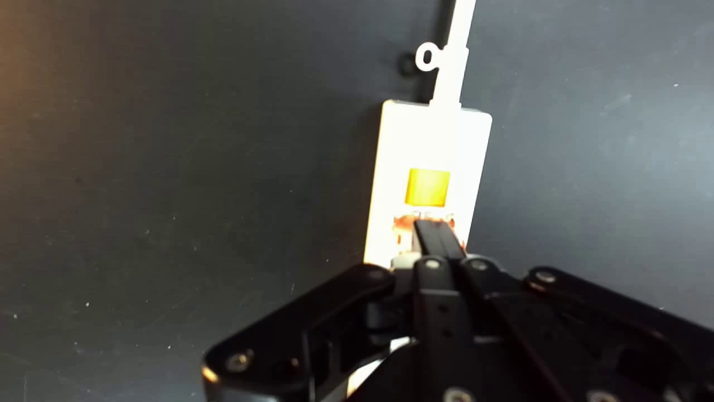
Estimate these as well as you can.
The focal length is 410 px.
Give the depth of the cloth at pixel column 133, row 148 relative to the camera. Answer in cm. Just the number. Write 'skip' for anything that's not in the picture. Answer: skip
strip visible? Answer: Yes.
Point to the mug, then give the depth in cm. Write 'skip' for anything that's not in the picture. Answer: skip
